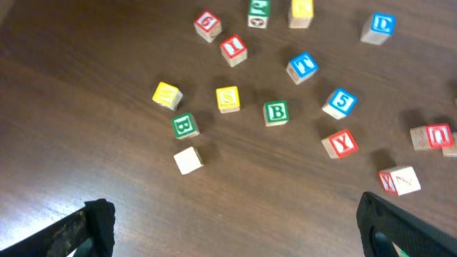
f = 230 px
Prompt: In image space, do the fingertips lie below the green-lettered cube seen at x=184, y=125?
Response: Yep.

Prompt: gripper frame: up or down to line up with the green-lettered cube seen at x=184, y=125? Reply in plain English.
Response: To aim directly at the green-lettered cube seen at x=184, y=125, the end effector must shift, in its own frame, down.

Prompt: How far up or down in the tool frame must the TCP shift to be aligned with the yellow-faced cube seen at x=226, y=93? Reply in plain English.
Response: For the arm to point straight at the yellow-faced cube seen at x=226, y=93, its up/down shift in the end effector's frame is 0.030 m down.

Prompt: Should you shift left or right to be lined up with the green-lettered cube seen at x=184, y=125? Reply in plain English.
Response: In the photo, the green-lettered cube seen at x=184, y=125 is found to the left of the gripper.

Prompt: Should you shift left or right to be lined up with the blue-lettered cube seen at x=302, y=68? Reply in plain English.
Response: In the photo, the blue-lettered cube seen at x=302, y=68 is found to the right of the gripper.

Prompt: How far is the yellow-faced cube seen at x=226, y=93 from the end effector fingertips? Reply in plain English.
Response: The yellow-faced cube seen at x=226, y=93 lies roughly 0.257 m from the fingertips.

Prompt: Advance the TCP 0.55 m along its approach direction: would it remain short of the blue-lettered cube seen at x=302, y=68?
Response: Nope

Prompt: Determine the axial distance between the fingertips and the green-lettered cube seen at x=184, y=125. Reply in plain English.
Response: In the pointing direction, the distance still to close between the jaws and the green-lettered cube seen at x=184, y=125 is 0.232 m.

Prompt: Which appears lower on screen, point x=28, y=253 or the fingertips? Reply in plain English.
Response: In the photo, point x=28, y=253 appears lower than the fingertips.

